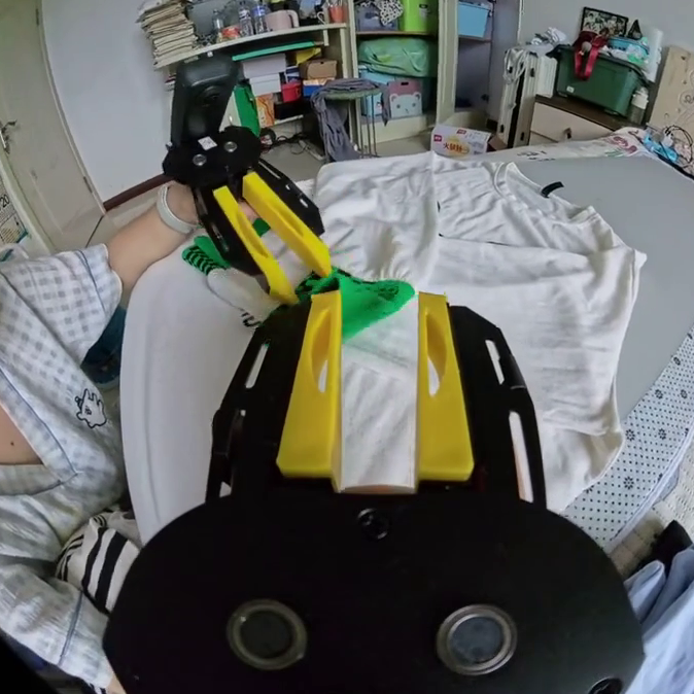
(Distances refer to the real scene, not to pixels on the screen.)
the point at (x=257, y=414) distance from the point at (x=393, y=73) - 115 in.
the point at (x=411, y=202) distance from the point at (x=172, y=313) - 18 in.
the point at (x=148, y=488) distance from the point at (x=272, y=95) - 112 in.
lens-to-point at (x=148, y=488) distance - 10 in.
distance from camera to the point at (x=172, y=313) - 15 in.
